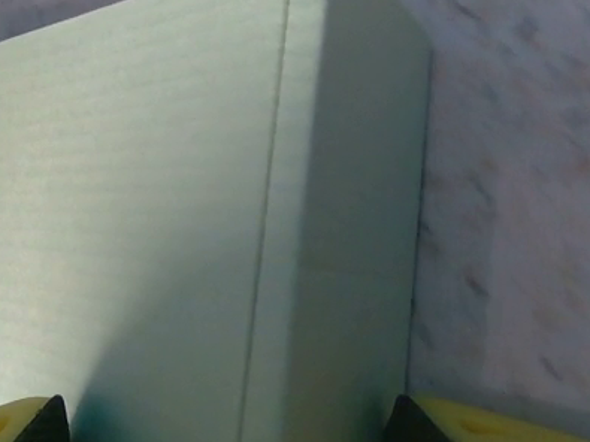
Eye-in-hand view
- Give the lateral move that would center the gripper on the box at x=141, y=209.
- left 1.4cm
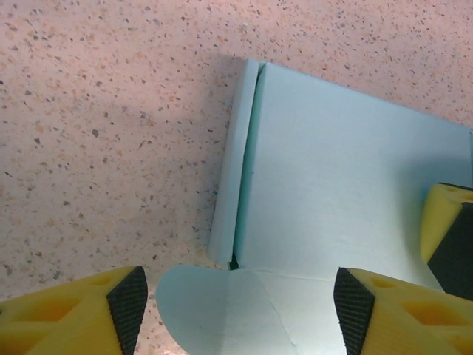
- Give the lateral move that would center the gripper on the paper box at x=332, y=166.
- right 4.8cm
